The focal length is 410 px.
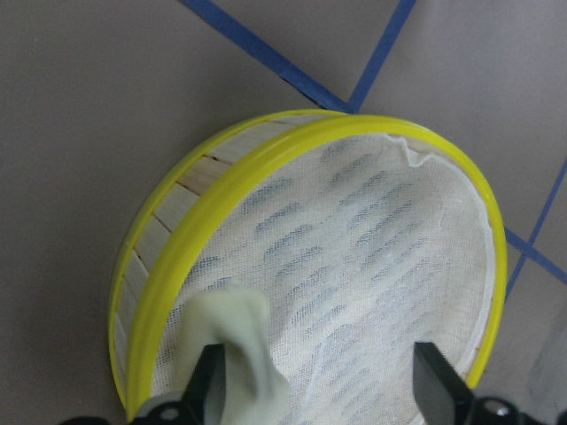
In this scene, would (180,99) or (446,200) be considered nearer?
(180,99)

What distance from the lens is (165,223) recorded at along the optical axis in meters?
0.17

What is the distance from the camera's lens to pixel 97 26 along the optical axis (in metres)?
0.17

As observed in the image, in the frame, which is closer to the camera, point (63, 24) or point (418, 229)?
point (63, 24)

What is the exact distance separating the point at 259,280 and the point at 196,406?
0.321 ft

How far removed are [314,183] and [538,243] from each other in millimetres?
285

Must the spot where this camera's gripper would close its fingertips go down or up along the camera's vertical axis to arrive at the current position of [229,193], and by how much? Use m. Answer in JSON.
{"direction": "up", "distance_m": 0.065}

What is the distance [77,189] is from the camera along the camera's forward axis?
0.18 metres

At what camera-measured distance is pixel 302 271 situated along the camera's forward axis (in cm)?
21.7

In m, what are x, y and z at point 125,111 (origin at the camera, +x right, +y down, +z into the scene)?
(-0.073, -0.045, 0.184)

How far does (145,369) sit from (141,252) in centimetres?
5.2

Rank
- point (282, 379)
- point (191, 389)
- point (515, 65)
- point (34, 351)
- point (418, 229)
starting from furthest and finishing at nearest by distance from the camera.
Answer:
point (515, 65)
point (418, 229)
point (282, 379)
point (34, 351)
point (191, 389)

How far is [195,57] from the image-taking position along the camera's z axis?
0.638 ft

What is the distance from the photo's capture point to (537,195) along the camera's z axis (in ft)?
1.19

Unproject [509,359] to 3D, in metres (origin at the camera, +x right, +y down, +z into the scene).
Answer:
(0.217, 0.145, 0.399)

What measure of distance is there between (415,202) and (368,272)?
4.8 cm

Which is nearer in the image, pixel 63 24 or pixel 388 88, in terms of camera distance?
pixel 63 24

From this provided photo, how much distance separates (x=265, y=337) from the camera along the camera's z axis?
0.20m

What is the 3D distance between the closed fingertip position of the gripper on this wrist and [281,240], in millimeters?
65

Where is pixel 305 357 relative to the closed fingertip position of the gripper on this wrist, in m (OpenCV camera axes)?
(-0.002, 0.023, 0.070)

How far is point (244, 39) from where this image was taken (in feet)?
0.67

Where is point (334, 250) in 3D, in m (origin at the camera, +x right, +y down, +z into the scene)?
(0.026, 0.021, 0.225)

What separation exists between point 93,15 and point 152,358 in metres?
0.14

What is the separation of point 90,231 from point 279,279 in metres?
0.09

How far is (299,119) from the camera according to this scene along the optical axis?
0.640 feet

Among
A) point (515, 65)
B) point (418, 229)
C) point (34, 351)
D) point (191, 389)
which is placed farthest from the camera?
point (515, 65)

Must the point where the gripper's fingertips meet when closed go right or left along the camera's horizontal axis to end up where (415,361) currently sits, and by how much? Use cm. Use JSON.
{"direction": "right", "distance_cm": 3.1}
